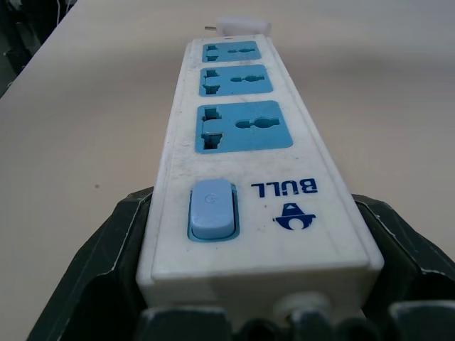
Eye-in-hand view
What's the grasp width for the blue switch? -> About 1.0 centimetres across.
How far off is the blue switch from whoever took this picture? -> The depth is 6.5 centimetres.
Find the distance between the blue switch @ (x=212, y=217) and the power strip @ (x=257, y=225). -> Looks like 1.1 centimetres.
